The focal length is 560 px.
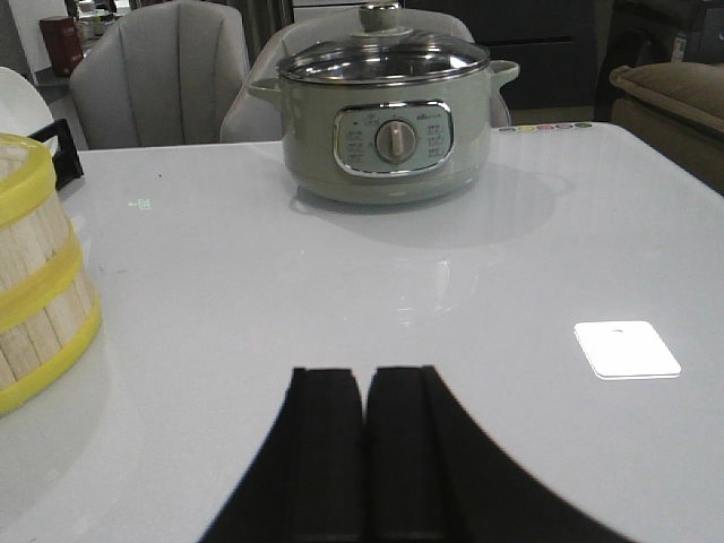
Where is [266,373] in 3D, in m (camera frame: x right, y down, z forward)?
(-0.064, 0.080, 0.386)

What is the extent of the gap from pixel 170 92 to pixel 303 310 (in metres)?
1.227

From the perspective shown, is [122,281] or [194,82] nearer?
[122,281]

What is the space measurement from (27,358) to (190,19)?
1263 mm

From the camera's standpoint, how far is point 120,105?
1469mm

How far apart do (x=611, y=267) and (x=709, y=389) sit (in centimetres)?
15.1

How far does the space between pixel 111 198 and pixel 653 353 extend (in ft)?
1.991

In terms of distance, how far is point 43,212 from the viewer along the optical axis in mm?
382

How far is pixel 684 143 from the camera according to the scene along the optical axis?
1304mm

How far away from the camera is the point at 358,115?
0.541 meters

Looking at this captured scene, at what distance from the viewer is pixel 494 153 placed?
0.760 m

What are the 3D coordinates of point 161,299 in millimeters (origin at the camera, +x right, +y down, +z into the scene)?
(-169, 35, 480)

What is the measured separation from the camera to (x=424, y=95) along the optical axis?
1.773 feet

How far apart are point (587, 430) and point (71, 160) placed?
27.73 inches

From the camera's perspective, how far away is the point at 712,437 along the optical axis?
0.316 m

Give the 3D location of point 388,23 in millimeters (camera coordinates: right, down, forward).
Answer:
(33, -254, 606)

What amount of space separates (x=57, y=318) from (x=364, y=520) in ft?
1.228

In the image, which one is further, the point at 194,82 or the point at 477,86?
the point at 194,82

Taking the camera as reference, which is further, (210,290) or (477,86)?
(477,86)

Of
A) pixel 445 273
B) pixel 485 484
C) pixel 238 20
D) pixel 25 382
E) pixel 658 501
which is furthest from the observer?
pixel 238 20

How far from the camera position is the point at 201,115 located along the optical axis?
1.466 meters

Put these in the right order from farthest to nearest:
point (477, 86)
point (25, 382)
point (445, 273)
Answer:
1. point (477, 86)
2. point (445, 273)
3. point (25, 382)

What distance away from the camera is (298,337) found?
0.419 metres
